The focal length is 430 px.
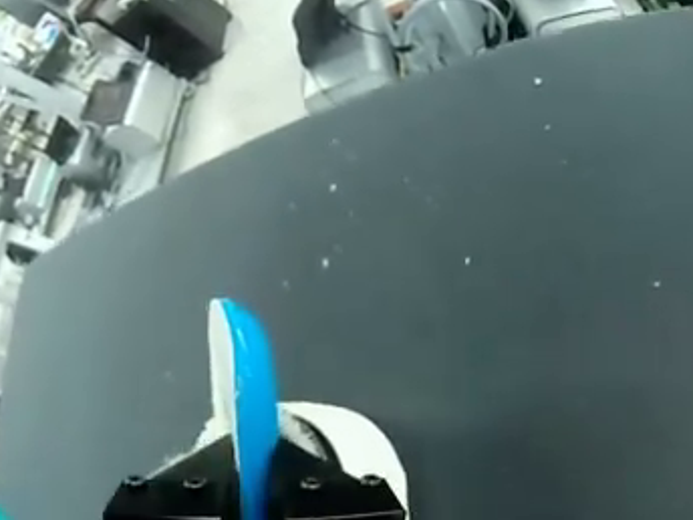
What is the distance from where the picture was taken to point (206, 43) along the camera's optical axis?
1.86m

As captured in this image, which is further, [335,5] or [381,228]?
[335,5]

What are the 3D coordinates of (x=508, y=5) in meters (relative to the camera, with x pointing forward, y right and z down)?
(0.796, 0.399, -0.572)

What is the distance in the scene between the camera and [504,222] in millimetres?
176

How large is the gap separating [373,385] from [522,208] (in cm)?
10.0

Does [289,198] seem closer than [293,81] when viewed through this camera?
Yes

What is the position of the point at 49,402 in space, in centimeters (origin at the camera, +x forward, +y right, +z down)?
(34.0, -29.8, 14.5)

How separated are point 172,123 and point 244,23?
2.316ft

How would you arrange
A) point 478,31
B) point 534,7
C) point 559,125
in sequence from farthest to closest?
point 478,31 → point 534,7 → point 559,125

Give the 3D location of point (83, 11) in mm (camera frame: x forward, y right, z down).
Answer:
(1535, -1194, -1275)

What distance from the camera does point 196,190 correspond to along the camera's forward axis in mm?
307

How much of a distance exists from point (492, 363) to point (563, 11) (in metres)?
0.87

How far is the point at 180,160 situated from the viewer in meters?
1.77

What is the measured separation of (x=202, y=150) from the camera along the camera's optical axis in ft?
5.58

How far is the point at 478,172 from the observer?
7.48 inches

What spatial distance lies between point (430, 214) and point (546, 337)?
0.08 metres

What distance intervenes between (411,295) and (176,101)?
2.02m

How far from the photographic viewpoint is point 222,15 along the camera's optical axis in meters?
2.01

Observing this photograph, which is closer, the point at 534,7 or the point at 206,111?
the point at 534,7

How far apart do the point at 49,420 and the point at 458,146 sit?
430mm

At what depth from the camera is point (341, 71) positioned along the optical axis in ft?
3.03

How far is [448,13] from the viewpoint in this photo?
861mm

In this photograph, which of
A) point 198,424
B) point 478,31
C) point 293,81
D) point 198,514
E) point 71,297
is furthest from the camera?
point 293,81
